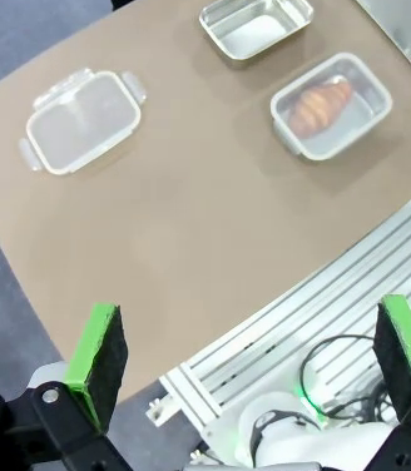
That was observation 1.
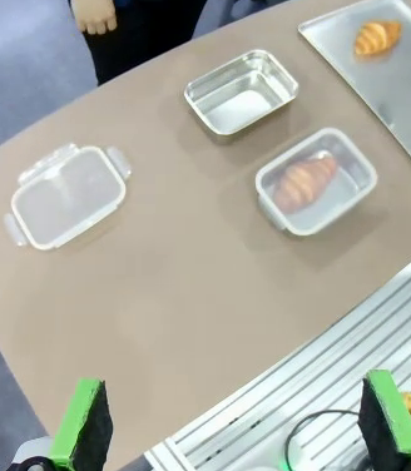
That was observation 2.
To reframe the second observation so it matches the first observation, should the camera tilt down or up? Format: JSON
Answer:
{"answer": "down"}
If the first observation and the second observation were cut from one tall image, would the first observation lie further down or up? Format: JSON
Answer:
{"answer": "down"}
